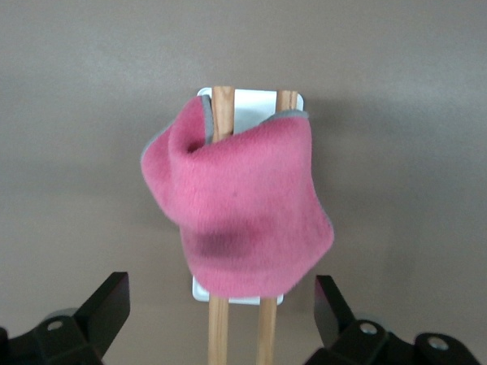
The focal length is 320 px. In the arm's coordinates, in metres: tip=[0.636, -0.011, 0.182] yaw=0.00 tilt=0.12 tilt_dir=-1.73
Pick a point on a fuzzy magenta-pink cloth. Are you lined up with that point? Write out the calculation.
Fuzzy magenta-pink cloth: at (238, 194)
Spot straight below the gripper: (227, 256)
Error right in the image: about 0.008 m
Error up in the image: about 0.041 m
Image right, in the arm's axes = (cos(yaw), sin(yaw)) = (cos(0.00), sin(0.00)) = (1.000, 0.000)
Image up, in the arm's axes = (-sin(yaw), cos(yaw)) = (0.000, 1.000)
Move = error right * image right + error up * image up = 0.008 * (1.000, 0.000) + 0.041 * (0.000, 1.000) = (0.008, 0.041) m
Target = tip + move = (0.636, -0.011) + (0.008, 0.041) = (0.644, 0.030) m
Distance to move = sqrt(0.008^2 + 0.041^2) = 0.042 m
Lined up (within 0.02 m)? 0.042 >= 0.02, so no
